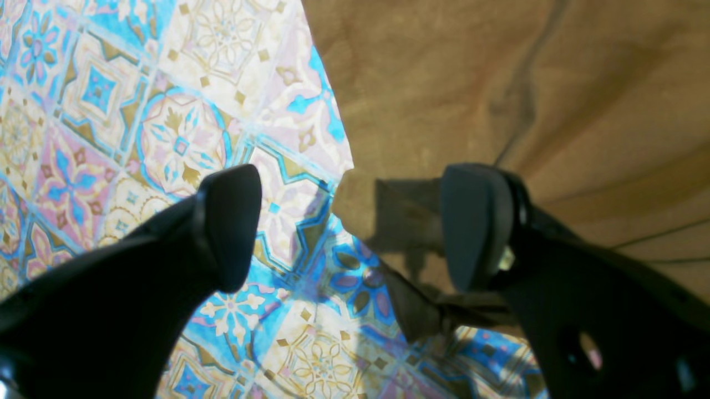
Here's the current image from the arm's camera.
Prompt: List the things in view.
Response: Brown cloth, patterned tile-print surface, two black gripper fingers

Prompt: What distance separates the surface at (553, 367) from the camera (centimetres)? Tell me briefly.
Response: I'd estimate 6.9 cm.

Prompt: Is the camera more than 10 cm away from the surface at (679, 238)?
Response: Yes.

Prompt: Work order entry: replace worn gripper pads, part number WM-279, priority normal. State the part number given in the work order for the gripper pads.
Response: The part number for the gripper pads is WM-279.

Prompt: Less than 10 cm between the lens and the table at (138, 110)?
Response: No.

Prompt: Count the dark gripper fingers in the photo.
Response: Two

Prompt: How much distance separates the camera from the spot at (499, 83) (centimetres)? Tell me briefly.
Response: About 17.7 cm from the camera.

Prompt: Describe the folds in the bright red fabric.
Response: The fabric with folds is brown, not bright red.

